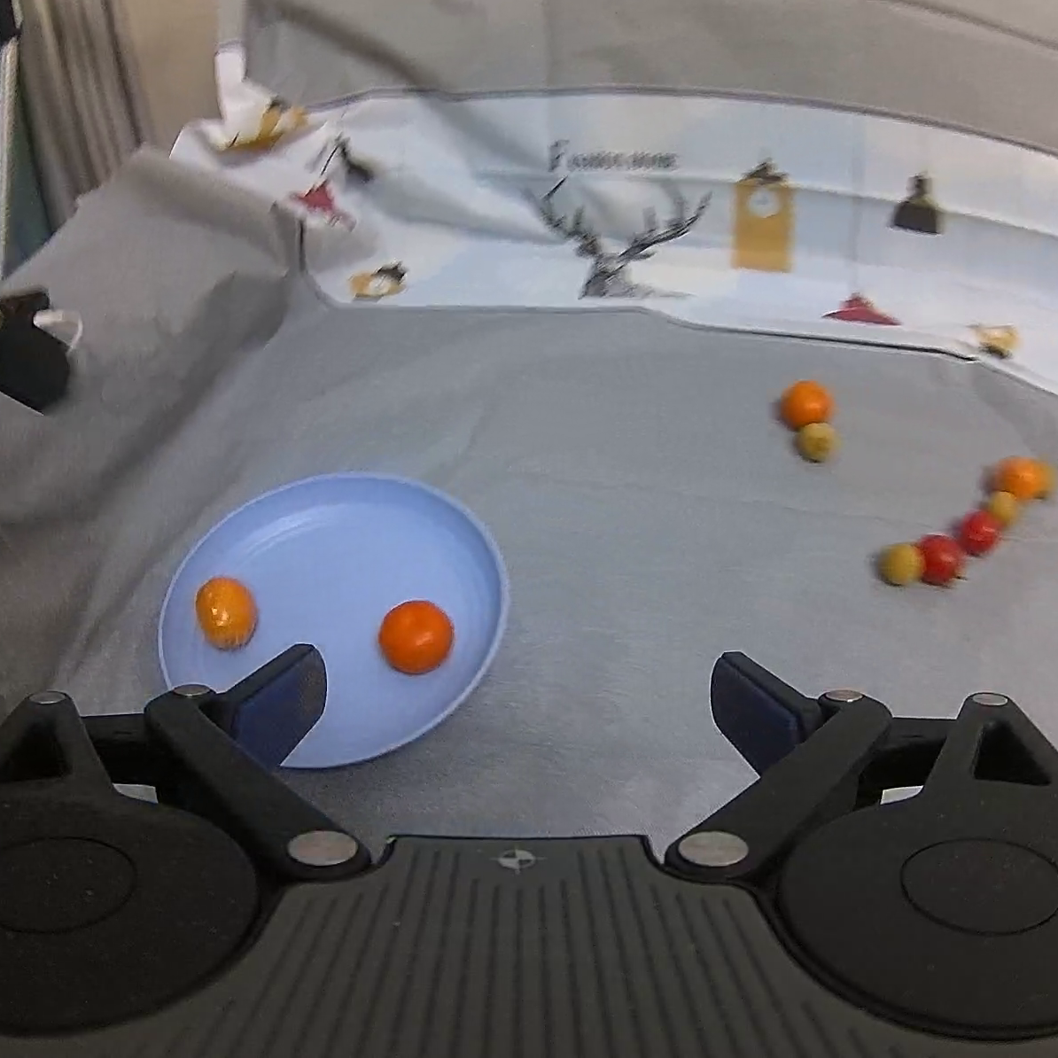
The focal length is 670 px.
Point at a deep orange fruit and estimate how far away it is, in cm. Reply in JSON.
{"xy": [415, 635], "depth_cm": 31.7}
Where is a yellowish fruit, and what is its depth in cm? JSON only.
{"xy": [818, 439], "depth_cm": 42.6}
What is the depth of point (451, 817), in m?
0.275
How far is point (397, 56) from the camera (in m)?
0.555
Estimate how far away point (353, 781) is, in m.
0.288
